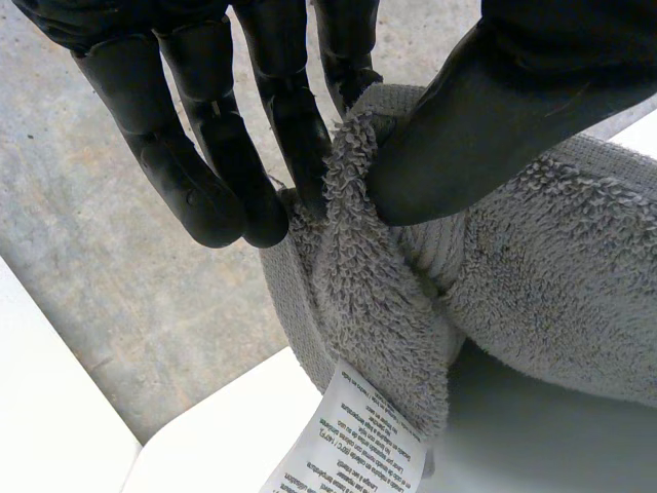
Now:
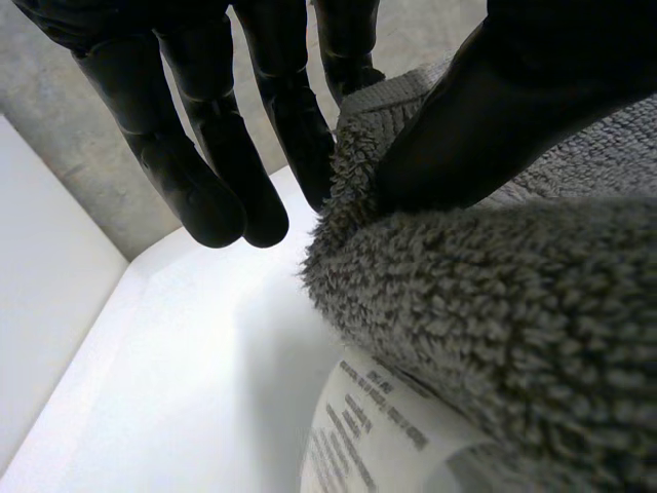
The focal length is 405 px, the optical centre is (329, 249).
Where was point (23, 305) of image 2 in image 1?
out of view
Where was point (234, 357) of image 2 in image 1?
out of view
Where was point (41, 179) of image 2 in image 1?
[74, 377]
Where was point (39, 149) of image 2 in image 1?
[75, 347]
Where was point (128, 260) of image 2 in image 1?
[143, 444]
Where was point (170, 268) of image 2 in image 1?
[181, 462]
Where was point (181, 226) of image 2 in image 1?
[191, 406]
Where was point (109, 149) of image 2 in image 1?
[134, 343]
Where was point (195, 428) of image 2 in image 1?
out of view
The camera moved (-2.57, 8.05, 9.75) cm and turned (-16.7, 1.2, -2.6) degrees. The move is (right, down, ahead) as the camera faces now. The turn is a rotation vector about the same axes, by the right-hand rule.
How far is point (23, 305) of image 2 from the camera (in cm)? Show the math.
Same point in image 1: out of view, so can't triangulate
Estimated depth ≈ 35.1 cm
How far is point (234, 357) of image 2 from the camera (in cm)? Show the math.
Same point in image 1: out of view, so can't triangulate
Estimated depth ≈ 24.5 cm
